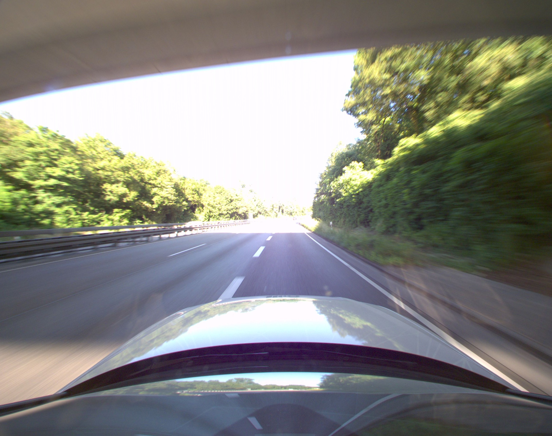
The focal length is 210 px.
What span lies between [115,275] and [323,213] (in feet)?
109

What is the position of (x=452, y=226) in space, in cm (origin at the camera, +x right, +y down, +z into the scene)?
(610, 33, 733)

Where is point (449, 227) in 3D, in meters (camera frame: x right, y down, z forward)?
(6.13, 0.38, 7.48)

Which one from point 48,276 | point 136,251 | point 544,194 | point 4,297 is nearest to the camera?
point 4,297

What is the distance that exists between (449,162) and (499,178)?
140 centimetres

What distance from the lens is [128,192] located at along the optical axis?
105 ft

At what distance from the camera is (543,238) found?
541 cm

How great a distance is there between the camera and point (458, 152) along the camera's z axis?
675cm

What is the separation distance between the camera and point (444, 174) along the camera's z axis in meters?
8.14

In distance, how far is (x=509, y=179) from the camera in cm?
573

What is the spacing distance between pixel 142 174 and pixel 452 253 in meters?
44.4

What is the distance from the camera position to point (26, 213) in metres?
22.5

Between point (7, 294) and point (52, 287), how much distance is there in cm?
63

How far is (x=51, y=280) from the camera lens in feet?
17.2

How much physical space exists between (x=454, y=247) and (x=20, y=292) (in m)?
11.7

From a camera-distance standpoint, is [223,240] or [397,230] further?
[223,240]

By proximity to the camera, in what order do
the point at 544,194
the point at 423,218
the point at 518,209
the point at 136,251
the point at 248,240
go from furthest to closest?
the point at 248,240 > the point at 136,251 > the point at 423,218 > the point at 518,209 > the point at 544,194

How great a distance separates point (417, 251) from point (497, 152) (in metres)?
3.80

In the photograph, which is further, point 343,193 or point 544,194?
point 343,193

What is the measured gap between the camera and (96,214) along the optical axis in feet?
103

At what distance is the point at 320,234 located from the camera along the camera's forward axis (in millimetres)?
16636

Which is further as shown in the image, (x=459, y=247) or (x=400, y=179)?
(x=400, y=179)

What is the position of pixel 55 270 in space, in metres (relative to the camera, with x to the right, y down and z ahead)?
(-6.71, 1.60, 6.18)
